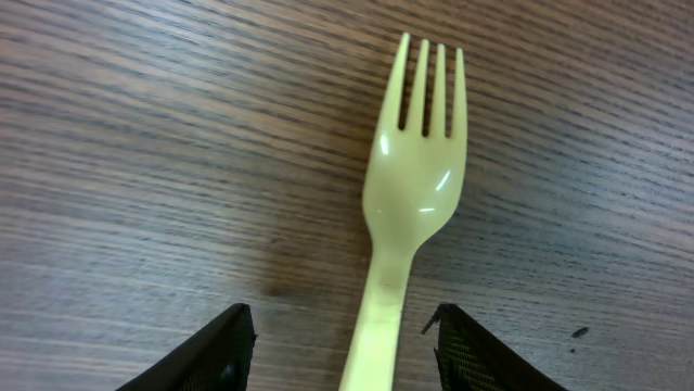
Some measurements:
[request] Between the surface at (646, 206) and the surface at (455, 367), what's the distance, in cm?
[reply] Just about 8.6 cm.
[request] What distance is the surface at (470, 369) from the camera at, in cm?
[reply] The surface at (470, 369) sits about 7.2 cm away.
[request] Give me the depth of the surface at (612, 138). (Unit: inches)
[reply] It's 4.1 in away.
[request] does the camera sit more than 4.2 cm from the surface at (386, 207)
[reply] yes
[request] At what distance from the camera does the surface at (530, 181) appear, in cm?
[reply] It's about 10.7 cm away.
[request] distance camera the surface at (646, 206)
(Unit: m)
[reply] Roughly 0.112 m from the viewpoint.
